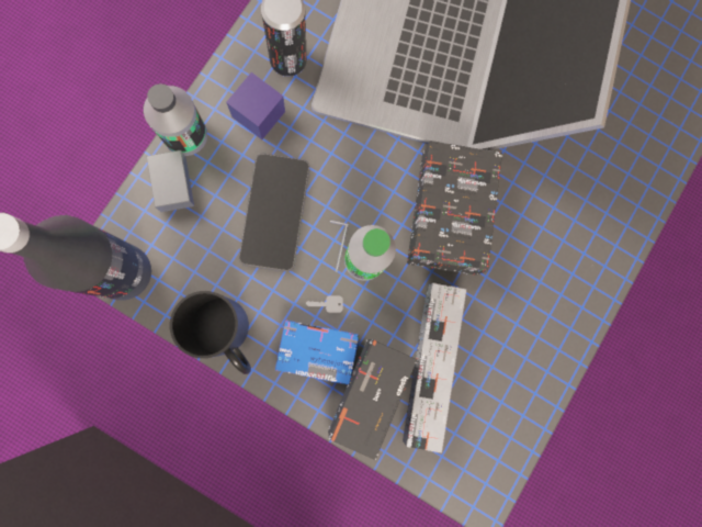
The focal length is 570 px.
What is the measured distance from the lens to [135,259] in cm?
70.2

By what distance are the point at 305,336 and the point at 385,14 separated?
1.545 feet

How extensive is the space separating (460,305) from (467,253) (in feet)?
0.229

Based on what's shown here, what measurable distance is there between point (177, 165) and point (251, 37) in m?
0.220

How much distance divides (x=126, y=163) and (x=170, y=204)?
0.821 metres

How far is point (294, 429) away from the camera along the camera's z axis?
4.654 feet

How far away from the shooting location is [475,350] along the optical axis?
2.568ft

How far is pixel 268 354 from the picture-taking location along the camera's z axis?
2.511 feet

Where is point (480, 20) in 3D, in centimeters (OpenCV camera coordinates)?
(18.8, -35.2, 83.0)

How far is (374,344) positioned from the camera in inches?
27.86

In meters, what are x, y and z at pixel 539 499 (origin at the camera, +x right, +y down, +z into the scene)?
(0.470, 0.588, 1.433)

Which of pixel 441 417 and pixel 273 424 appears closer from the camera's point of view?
pixel 441 417

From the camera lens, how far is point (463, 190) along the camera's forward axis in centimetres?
75.1

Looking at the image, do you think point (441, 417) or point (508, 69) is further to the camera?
point (508, 69)

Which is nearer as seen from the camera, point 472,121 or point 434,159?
point 434,159

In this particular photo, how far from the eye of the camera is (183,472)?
1390 mm

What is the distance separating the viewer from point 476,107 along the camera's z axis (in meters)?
0.814
